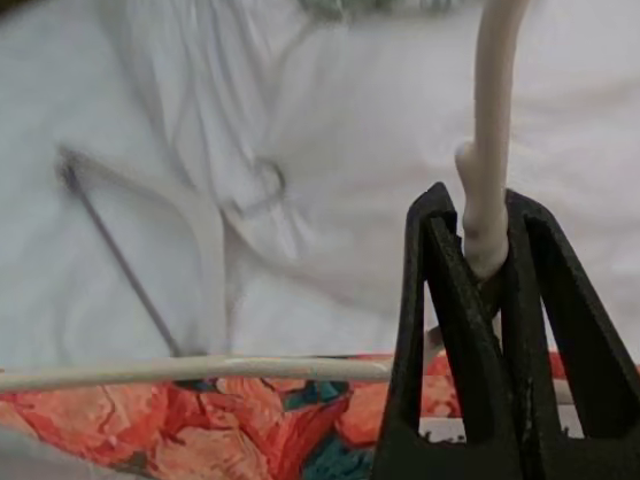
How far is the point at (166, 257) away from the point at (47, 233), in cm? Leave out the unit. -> 15.1
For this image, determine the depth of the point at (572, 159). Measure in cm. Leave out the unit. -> 92.7
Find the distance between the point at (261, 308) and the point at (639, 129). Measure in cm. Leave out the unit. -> 55.8
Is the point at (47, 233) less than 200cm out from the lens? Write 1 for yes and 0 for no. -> 1
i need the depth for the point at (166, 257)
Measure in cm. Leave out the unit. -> 101.7
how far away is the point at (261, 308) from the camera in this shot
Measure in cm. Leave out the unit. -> 98.5
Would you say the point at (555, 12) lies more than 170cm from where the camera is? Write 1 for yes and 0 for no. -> 0
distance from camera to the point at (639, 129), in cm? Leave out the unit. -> 95.3
